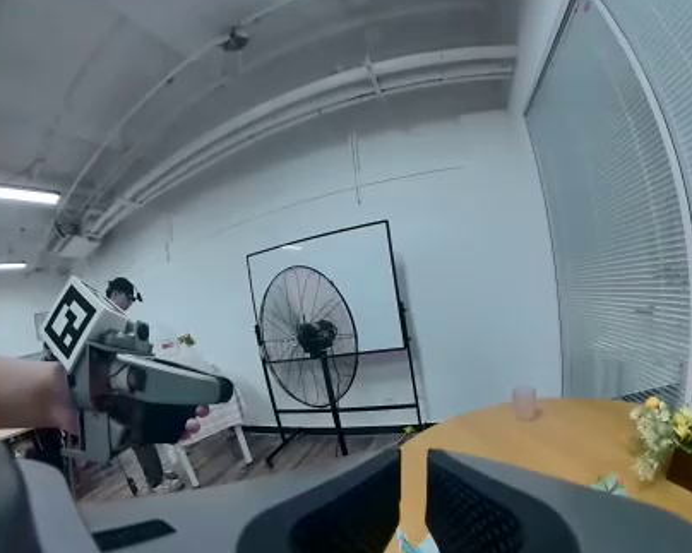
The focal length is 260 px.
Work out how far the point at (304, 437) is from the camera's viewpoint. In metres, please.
2.406
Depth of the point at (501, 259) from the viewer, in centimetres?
182.9
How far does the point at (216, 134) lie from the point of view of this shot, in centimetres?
229.2
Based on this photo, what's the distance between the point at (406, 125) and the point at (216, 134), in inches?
66.9
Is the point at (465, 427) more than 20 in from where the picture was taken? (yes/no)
Yes
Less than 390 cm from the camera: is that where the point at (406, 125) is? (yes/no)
Yes
